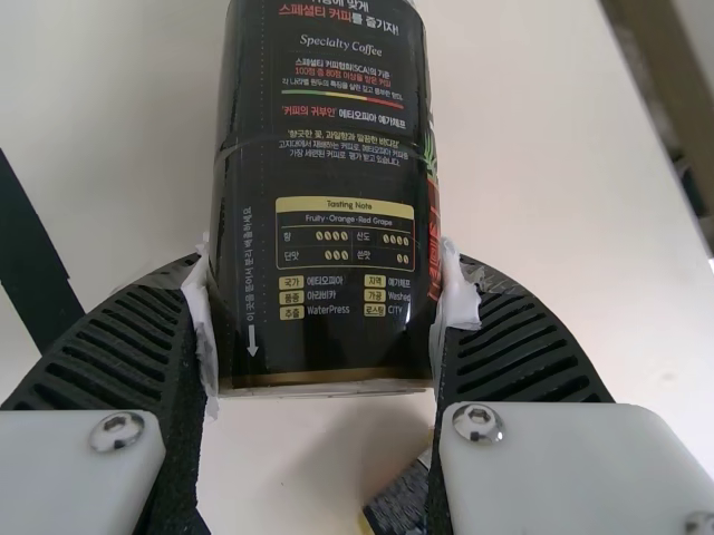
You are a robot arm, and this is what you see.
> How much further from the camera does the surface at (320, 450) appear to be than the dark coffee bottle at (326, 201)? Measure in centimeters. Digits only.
8.8
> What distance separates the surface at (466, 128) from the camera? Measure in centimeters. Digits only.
22.1
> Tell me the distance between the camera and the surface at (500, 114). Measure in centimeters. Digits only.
22.8
